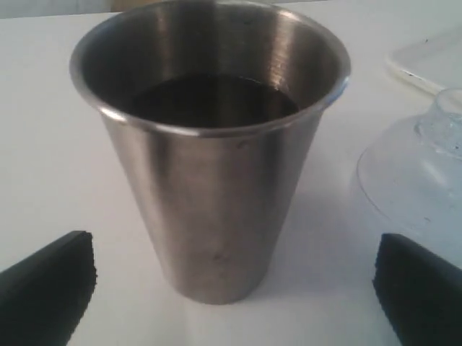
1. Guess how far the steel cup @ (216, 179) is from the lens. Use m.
About 0.100 meters
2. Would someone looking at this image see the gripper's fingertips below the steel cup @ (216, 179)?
Yes
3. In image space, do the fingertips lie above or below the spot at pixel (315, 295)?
Above
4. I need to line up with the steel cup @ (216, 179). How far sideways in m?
Left: 0.005 meters
